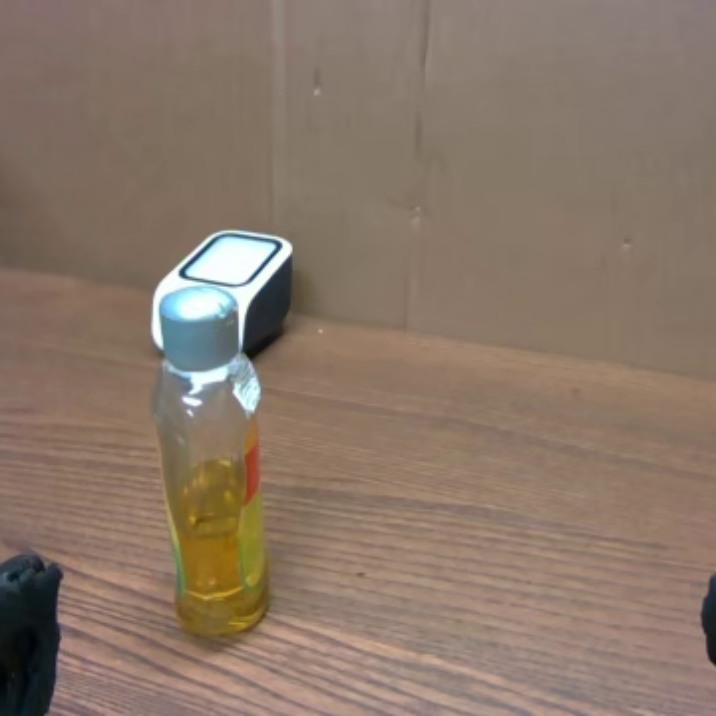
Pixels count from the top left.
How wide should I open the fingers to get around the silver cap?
Roughly 1 inch.

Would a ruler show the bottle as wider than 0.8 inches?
Yes.

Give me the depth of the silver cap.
Roughly 10 inches.

